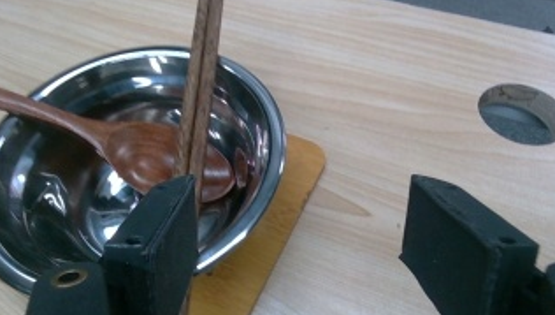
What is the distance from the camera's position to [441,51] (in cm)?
26.9

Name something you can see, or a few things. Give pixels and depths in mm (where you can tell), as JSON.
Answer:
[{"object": "steel bowl", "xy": [65, 185], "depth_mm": 187}, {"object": "chopsticks", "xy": [197, 117]}]

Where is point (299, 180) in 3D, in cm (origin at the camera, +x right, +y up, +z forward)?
(1.2, -1.3, 20.6)

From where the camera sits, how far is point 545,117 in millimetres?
232

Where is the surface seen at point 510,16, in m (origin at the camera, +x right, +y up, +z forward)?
(0.735, 0.443, 1.238)

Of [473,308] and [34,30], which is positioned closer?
[473,308]

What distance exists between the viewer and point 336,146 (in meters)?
0.223

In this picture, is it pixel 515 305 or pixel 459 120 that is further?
pixel 459 120

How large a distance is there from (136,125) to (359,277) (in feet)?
0.438

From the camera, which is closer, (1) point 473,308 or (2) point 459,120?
(1) point 473,308

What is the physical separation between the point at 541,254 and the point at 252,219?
14.3cm

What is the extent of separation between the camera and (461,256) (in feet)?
0.253

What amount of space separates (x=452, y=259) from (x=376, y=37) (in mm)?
230

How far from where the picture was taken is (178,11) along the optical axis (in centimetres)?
31.0

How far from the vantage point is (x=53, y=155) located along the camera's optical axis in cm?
18.6

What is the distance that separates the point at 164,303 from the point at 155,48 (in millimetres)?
162

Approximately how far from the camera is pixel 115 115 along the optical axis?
0.678ft

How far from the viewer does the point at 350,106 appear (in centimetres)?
24.2
